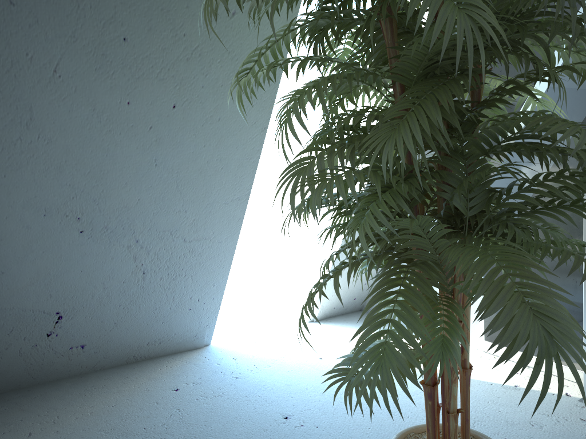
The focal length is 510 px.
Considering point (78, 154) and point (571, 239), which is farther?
point (78, 154)

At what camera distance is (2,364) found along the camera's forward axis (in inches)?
90.4

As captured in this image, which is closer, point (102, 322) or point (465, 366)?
point (465, 366)

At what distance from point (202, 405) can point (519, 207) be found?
1.65 meters

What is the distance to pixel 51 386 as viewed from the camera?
2.46 meters

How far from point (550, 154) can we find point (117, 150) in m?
1.41

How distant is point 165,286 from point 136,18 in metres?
1.29

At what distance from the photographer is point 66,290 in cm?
217

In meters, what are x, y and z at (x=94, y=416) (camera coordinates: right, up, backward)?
(-0.83, -0.83, -2.12)

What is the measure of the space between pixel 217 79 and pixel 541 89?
1411mm

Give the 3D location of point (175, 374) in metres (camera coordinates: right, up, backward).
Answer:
(-0.58, -0.77, -2.53)

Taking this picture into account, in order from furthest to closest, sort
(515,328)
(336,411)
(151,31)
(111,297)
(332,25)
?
1. (111,297)
2. (336,411)
3. (151,31)
4. (332,25)
5. (515,328)

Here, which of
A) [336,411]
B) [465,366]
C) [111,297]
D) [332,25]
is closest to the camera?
[332,25]

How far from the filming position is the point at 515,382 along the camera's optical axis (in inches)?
88.1

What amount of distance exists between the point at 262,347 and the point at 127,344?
722 millimetres

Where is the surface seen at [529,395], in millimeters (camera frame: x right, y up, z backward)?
(980, -731, -2102)

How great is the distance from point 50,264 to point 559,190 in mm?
1842

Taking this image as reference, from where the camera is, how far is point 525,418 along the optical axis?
6.30 feet

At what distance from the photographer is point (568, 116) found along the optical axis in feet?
6.96

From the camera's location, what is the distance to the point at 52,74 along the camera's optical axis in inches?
61.9

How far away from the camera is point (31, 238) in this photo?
1.93 metres

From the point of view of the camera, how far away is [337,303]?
329 centimetres

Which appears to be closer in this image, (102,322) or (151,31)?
(151,31)
